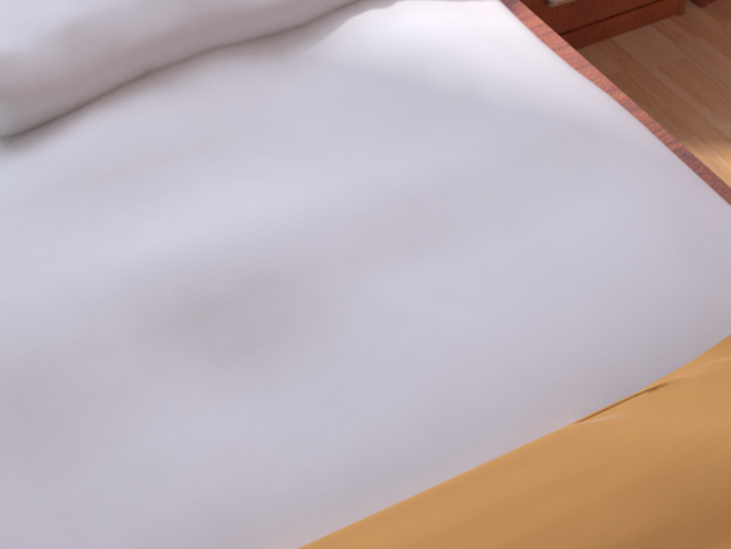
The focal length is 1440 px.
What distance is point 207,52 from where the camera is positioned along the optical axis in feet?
5.45

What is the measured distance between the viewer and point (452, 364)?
4.37 ft

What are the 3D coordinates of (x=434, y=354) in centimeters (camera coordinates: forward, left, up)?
(134, -6, -7)

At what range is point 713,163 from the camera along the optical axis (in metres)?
2.02

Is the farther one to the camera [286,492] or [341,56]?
[341,56]

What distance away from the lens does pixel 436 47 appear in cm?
166

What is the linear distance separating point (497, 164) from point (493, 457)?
0.40m

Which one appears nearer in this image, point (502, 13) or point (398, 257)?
point (398, 257)

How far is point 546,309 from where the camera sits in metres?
1.40

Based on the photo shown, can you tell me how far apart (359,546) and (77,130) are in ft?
2.03

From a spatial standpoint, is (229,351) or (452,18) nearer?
(229,351)

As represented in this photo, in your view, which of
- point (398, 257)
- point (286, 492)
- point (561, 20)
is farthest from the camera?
point (561, 20)

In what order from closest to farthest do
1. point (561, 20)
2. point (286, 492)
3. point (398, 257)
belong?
point (286, 492) → point (398, 257) → point (561, 20)

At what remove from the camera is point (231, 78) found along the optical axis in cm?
164

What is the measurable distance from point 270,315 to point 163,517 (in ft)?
0.84

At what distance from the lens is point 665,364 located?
135 cm

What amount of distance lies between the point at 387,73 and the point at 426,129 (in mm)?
92

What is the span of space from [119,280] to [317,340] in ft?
0.67

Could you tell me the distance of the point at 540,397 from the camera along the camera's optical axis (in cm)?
131

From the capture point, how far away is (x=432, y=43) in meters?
1.66

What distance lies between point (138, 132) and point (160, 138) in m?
0.02

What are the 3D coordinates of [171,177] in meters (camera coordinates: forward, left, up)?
(1.53, 0.21, 0.10)

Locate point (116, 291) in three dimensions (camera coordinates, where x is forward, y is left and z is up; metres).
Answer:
(1.38, 0.24, -0.02)
